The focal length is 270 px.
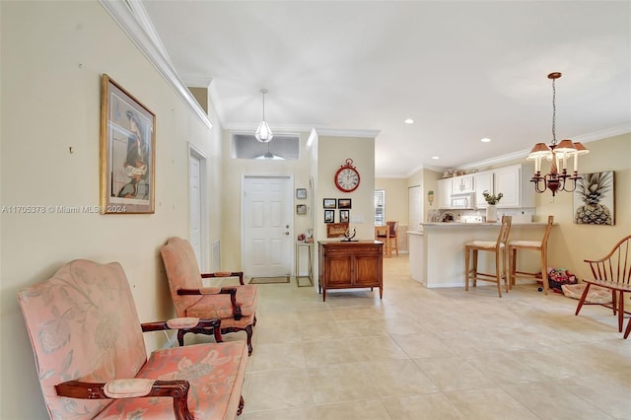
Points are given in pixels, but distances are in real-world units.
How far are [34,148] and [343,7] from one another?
2370 mm

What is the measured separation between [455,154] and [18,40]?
6.77 meters

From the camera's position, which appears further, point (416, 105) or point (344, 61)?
point (416, 105)

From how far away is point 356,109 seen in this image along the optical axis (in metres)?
4.36

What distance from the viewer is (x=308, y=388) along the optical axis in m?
1.99

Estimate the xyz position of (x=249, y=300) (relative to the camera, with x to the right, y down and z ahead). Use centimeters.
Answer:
(-62, 85, 258)

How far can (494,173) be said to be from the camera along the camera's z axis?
5.76m

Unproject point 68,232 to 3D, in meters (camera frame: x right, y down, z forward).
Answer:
(-1.22, 0.11, 1.35)

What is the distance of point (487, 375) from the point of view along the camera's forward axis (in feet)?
7.04

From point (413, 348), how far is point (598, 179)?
160 inches

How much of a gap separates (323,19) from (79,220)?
244 cm

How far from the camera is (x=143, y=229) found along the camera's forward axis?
2086 millimetres

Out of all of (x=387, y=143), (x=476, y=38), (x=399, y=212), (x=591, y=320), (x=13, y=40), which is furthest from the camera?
(x=399, y=212)

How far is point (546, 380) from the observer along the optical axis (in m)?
2.08

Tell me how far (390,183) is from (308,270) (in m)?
4.52

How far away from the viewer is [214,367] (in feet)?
4.82

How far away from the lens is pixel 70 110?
133 cm

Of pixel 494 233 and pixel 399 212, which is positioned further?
pixel 399 212

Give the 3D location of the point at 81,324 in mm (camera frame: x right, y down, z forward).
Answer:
(-987, 484, 1152)

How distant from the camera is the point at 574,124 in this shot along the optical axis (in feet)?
13.6

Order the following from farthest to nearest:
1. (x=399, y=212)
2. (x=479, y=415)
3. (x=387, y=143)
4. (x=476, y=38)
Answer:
(x=399, y=212) → (x=387, y=143) → (x=476, y=38) → (x=479, y=415)

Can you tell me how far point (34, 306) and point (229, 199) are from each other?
4.07 meters
